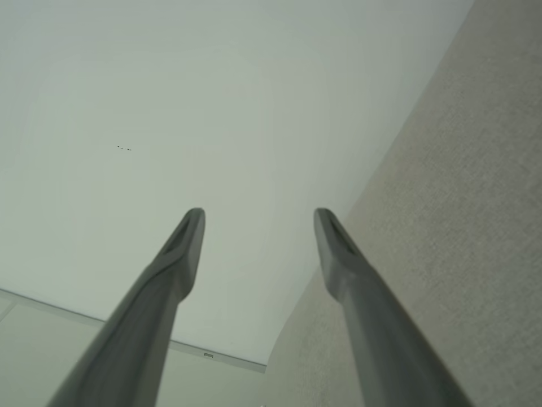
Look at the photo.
1. I'm trying to tell which is farther from the camera, the spot at [488, 180] or the spot at [190, 347].
The spot at [190, 347]
2. depth of the spot at [219, 250]
Measure in centimeters.
79.8 cm
3. Figure out whether the spot at [319, 141] or the spot at [493, 368] is nearer the camera.
The spot at [493, 368]
4. Say the depth of the spot at [446, 332]. Measure in centimeters.
21.3 cm
